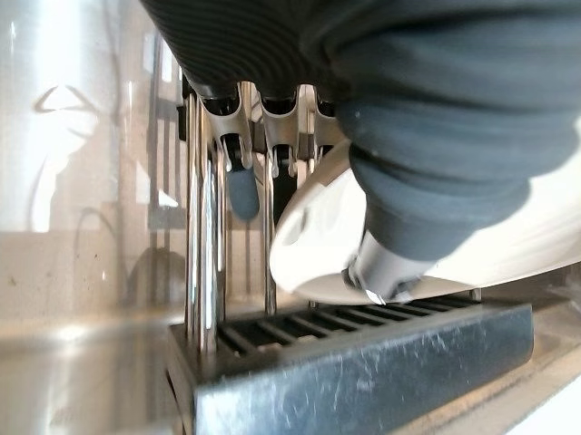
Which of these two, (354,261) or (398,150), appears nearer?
(398,150)

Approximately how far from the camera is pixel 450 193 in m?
0.055

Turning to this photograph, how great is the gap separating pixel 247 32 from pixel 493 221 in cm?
7.1

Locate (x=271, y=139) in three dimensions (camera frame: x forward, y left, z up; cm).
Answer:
(13.5, 1.2, 4.5)

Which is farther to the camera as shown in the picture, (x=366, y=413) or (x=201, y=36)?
(x=366, y=413)

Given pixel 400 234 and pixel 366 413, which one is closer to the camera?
pixel 400 234

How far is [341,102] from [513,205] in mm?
43

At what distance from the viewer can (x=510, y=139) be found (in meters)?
0.047

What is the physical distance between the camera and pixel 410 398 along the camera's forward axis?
0.125 m

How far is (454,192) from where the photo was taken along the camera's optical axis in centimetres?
5.5

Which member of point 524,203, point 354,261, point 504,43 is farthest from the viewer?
point 354,261

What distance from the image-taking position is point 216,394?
92 mm

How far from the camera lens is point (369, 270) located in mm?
96

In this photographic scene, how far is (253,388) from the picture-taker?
96mm

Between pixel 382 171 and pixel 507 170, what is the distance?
0.86 inches

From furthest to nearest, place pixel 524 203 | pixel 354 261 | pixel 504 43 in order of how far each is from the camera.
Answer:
pixel 354 261
pixel 524 203
pixel 504 43

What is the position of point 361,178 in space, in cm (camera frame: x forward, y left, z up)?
(6.7, -1.5, 1.3)

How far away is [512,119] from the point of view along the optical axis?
47 mm

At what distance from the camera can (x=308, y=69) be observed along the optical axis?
3.00 inches

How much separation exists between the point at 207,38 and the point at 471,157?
66 mm

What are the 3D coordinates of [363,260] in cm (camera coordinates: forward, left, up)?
(9.5, -2.2, -0.9)

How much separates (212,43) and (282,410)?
0.372 feet
